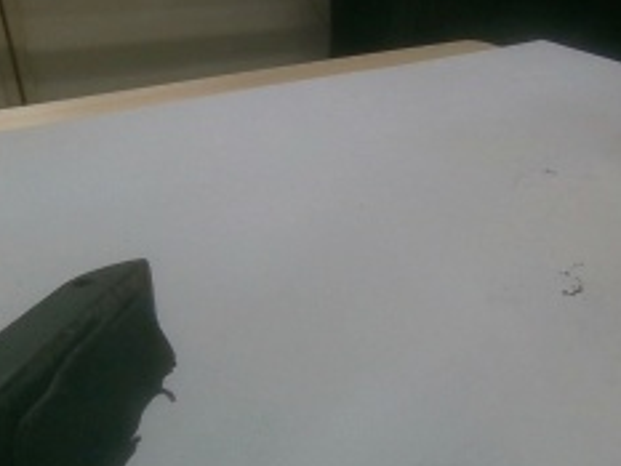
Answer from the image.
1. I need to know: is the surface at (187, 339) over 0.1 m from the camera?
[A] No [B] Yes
B
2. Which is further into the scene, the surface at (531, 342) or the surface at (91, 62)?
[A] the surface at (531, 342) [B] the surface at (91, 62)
B
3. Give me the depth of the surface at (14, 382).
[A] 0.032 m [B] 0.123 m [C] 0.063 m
C
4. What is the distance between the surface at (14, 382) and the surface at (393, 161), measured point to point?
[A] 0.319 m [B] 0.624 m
A
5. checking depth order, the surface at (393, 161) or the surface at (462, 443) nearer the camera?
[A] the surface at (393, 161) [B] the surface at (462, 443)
B
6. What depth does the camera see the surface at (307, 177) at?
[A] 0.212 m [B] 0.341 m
B
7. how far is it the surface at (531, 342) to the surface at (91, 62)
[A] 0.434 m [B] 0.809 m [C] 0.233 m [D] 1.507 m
D
